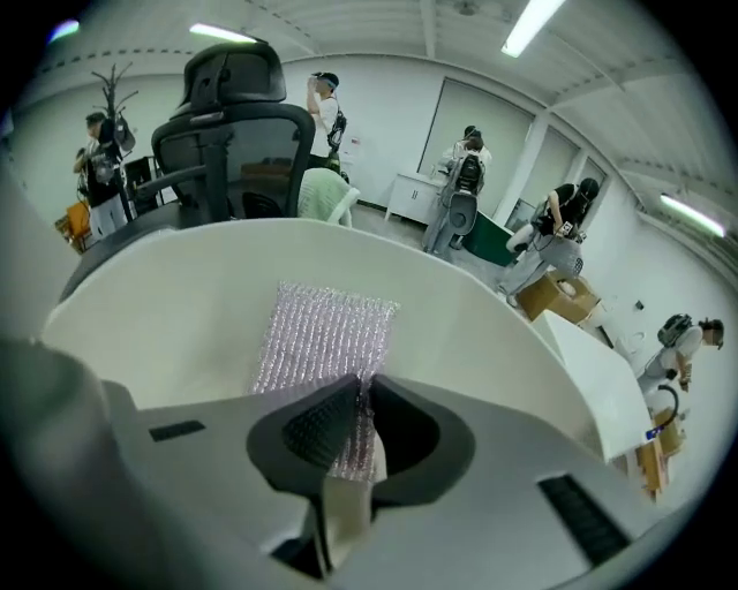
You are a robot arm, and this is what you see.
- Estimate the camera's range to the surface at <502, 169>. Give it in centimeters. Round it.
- Approx. 212 centimeters
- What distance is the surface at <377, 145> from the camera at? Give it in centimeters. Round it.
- Approx. 241 centimeters
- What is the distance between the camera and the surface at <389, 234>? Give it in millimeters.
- Approx. 2294 millimeters
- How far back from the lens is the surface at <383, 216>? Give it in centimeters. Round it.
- Approx. 281 centimeters
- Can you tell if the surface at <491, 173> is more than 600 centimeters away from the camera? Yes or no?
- No
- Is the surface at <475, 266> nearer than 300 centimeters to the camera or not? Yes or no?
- Yes
